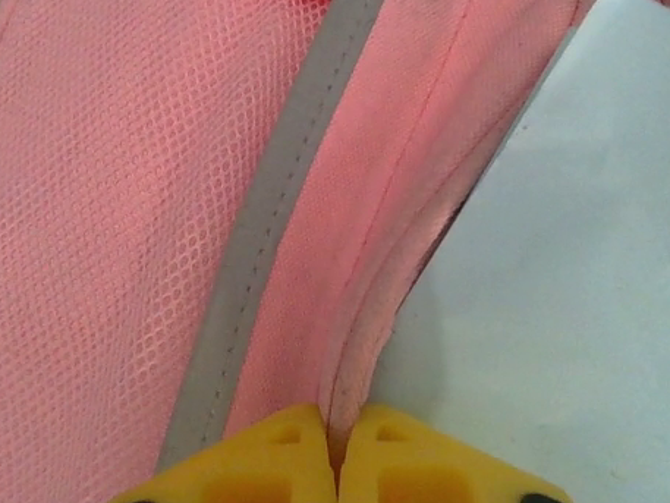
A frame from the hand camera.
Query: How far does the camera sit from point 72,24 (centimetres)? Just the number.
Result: 12.7
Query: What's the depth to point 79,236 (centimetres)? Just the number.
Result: 11.9
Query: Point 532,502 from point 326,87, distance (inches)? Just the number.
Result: 3.1
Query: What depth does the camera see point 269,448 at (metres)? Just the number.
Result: 0.078
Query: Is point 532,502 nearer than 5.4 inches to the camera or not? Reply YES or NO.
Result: YES
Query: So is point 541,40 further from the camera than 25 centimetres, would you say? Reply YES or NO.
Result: NO
